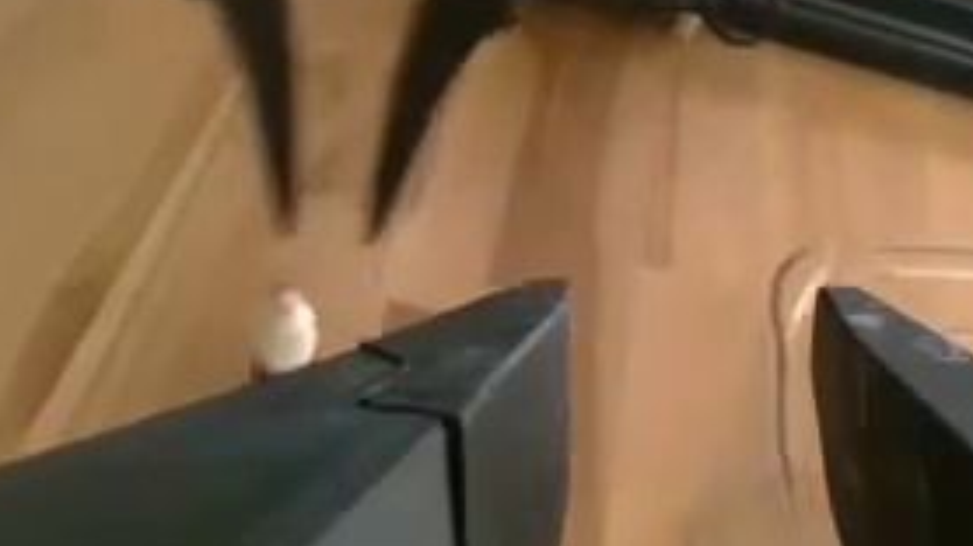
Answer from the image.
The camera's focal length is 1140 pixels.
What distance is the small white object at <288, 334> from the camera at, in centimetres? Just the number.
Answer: 34.3
